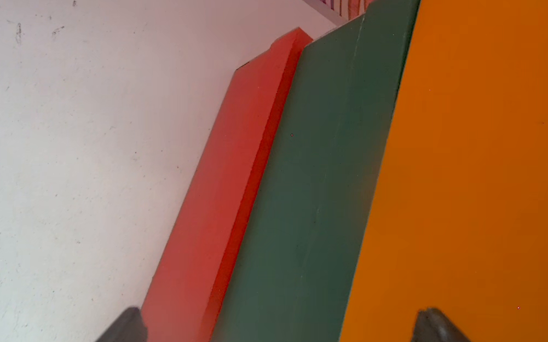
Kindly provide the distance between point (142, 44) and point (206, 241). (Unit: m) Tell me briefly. Close to 0.198 metres.
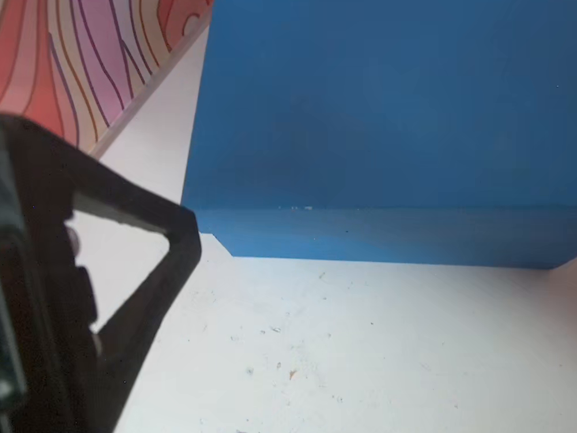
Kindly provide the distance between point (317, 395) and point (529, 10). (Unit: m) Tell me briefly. Close to 0.276 metres.
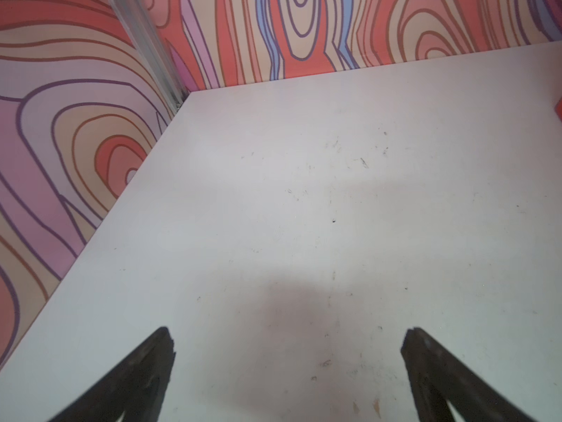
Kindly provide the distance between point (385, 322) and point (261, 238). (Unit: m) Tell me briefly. Close to 0.122 metres.
